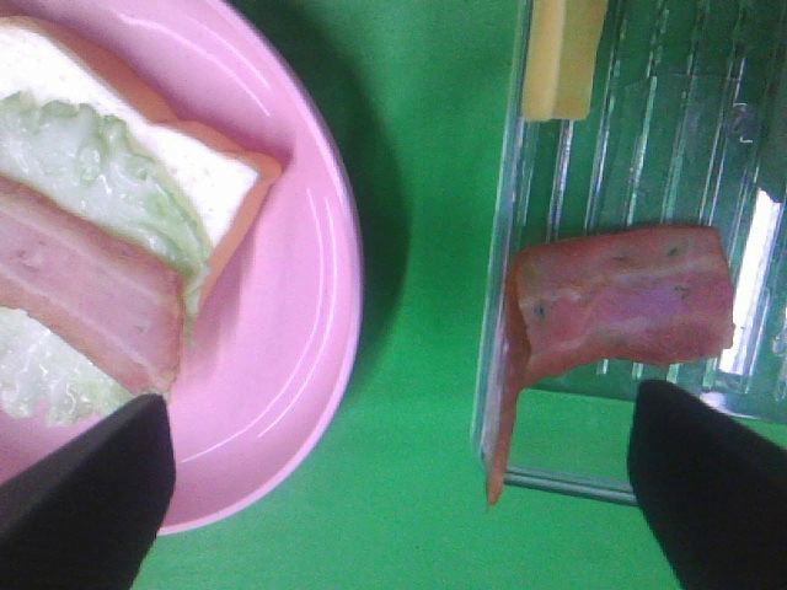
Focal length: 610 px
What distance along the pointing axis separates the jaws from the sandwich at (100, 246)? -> about 0.08 metres
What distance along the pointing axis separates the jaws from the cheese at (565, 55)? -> about 0.02 metres
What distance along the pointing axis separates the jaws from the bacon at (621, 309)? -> about 0.07 metres
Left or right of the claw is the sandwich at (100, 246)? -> left
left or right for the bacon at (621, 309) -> right
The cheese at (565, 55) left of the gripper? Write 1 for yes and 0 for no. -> 0
